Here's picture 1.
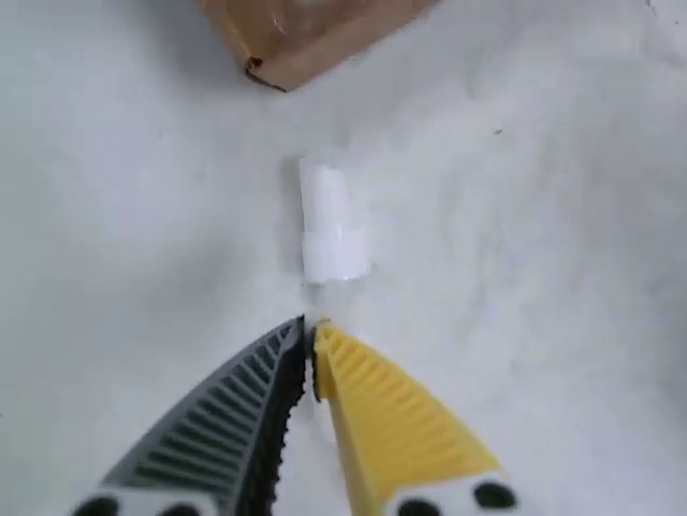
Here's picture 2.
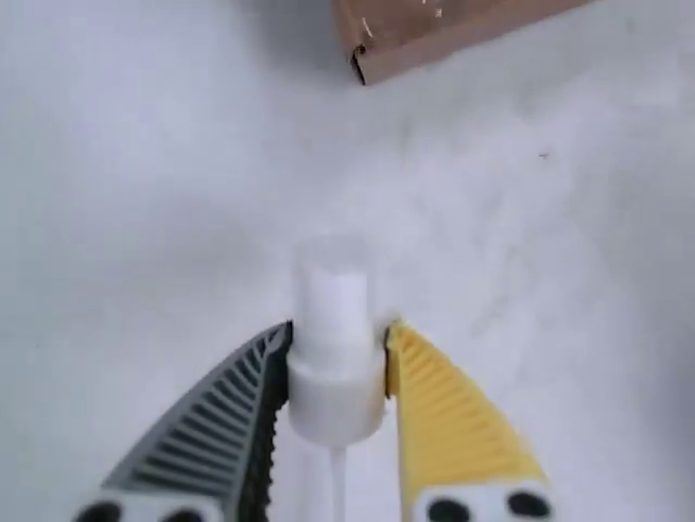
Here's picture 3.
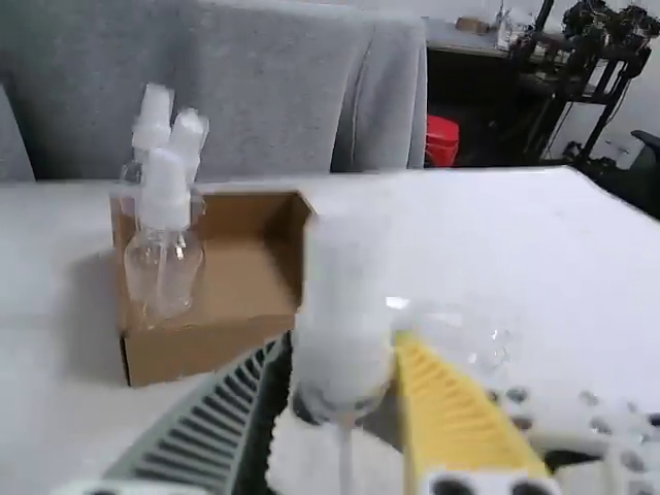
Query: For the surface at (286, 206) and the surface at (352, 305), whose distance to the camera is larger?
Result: surface at (286, 206)
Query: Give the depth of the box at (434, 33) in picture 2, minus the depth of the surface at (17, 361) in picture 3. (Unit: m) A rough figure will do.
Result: -0.12
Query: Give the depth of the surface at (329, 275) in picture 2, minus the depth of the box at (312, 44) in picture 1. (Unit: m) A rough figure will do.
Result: -0.03
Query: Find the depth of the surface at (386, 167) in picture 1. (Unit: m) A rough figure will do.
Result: 0.18
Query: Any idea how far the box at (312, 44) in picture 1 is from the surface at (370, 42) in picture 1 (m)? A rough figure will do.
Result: 0.03
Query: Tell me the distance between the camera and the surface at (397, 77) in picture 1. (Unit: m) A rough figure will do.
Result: 0.18
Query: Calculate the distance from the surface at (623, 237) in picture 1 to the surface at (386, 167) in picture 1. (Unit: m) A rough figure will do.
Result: 0.09
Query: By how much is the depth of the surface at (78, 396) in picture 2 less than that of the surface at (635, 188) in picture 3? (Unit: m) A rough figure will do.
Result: 1.72
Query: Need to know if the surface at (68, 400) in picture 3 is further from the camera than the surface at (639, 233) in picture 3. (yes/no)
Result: no
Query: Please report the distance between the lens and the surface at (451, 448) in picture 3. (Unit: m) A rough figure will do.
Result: 0.08
